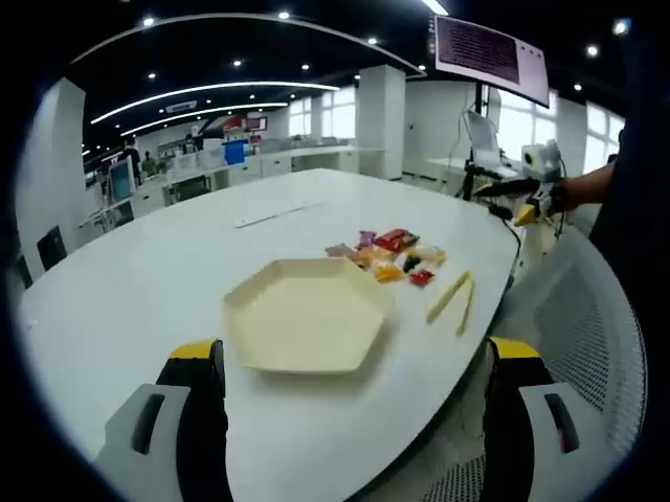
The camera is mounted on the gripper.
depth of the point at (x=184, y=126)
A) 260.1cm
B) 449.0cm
B
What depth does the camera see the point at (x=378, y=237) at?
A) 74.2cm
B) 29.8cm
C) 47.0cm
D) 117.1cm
C
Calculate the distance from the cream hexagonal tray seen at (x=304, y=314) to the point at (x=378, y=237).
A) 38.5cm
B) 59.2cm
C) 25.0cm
C
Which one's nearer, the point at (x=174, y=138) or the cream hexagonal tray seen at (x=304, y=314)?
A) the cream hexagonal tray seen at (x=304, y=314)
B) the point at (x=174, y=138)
A
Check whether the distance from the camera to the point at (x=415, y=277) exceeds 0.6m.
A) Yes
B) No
B
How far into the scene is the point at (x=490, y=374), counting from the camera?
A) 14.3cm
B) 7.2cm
B
